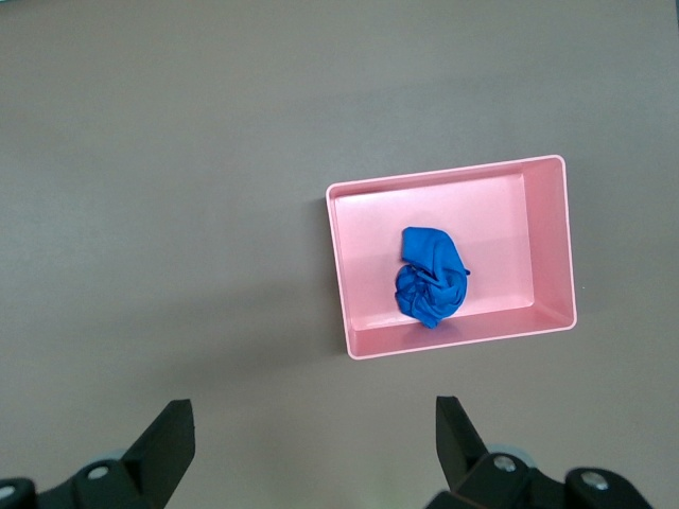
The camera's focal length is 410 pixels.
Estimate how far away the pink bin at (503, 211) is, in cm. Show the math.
Actual size ≈ 33.6 cm
Edge pixels: (338, 272), (569, 242)
Apparent size = √((569 − 338)² + (272 − 242)²) = 233 px
Distance = focal length × actual size ÷ apparent size = 410 × 33.6 ÷ 233 = 59.1 cm
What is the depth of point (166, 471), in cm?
12.6
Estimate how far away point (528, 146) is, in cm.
63.1
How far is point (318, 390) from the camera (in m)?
0.668
